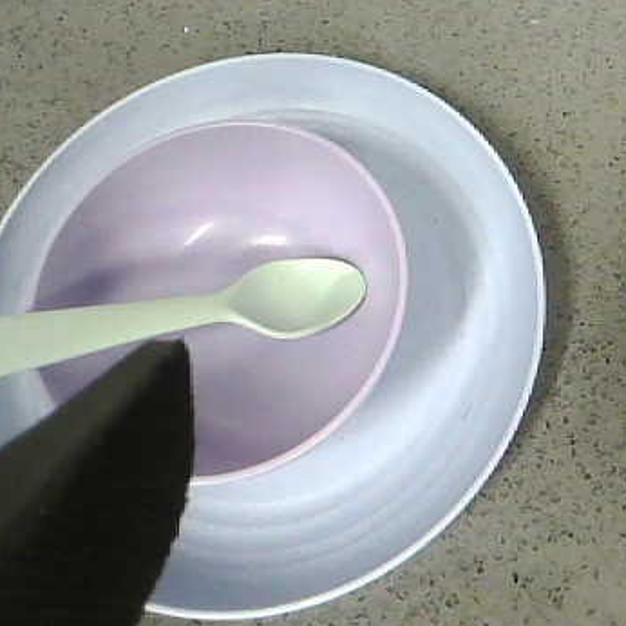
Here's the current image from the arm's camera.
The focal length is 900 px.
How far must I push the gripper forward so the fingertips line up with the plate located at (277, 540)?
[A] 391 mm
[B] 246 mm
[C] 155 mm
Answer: [C]
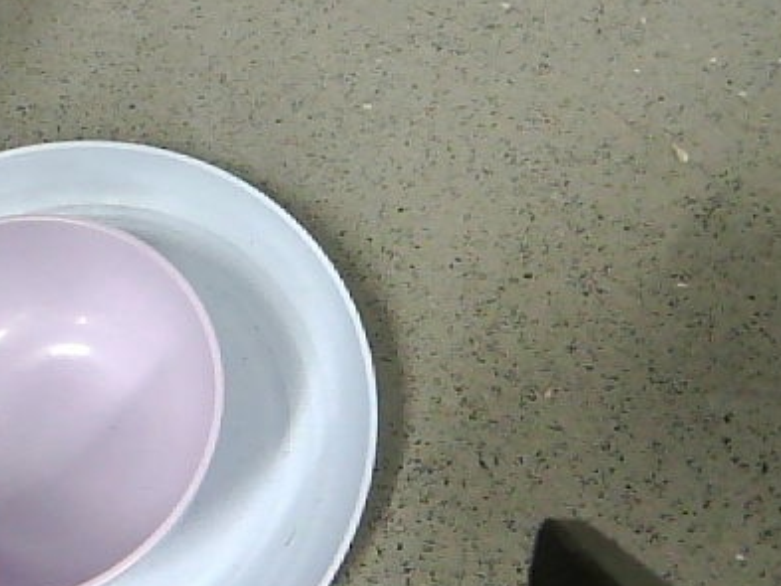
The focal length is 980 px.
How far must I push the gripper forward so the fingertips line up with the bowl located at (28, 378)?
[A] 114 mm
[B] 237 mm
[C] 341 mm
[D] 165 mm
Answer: [B]
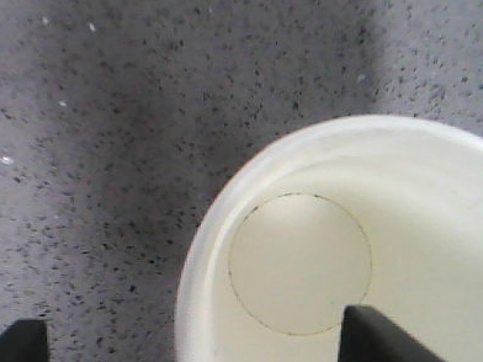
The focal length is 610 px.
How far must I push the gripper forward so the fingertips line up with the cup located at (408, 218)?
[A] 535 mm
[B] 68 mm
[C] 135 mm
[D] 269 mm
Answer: [B]
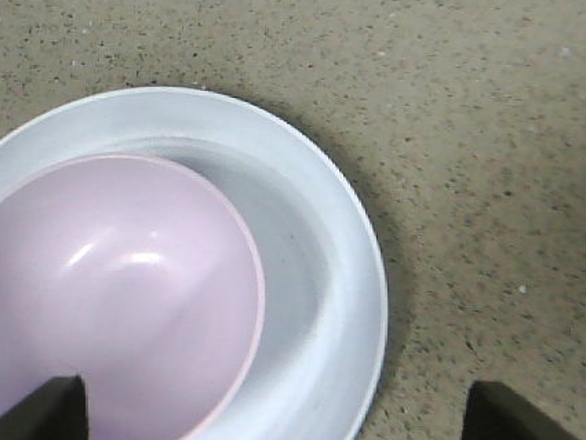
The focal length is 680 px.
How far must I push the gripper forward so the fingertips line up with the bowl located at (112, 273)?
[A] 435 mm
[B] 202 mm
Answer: [B]
